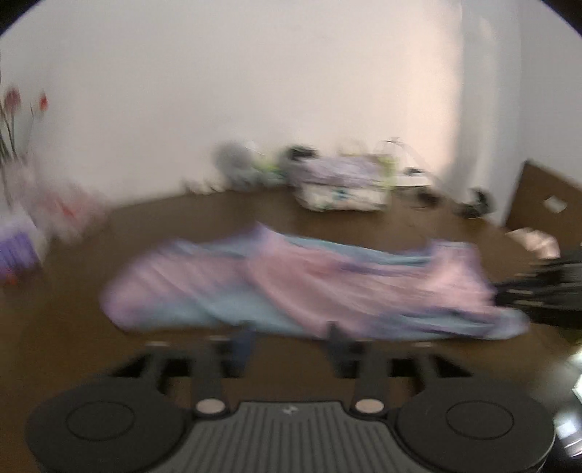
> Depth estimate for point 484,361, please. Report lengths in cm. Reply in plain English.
Somewhere near 22.4 centimetres.
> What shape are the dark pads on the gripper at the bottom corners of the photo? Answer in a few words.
Rounded, like discs
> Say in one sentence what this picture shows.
A blurry view past a black gripper shows a crumpled pink and light blue cloth lying on a brown table, with assorted items near the white wall behind it.
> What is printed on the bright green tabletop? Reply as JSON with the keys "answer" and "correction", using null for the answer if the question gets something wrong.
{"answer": null, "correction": "The tabletop is brown, not bright green."}
